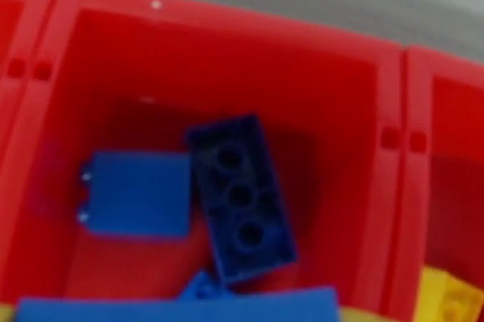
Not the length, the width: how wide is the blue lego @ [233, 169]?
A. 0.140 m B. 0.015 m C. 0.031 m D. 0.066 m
C
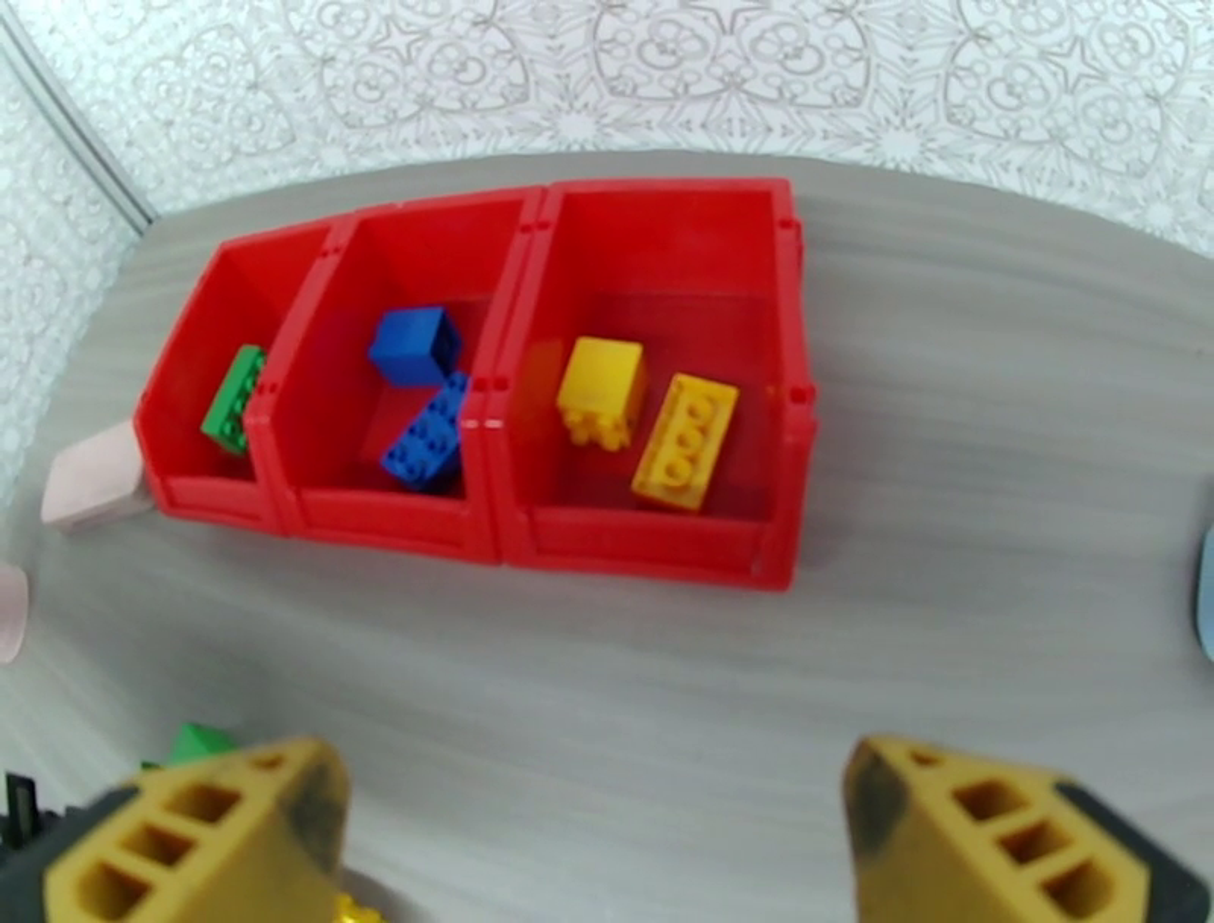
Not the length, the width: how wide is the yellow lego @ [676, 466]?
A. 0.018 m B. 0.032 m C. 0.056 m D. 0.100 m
B
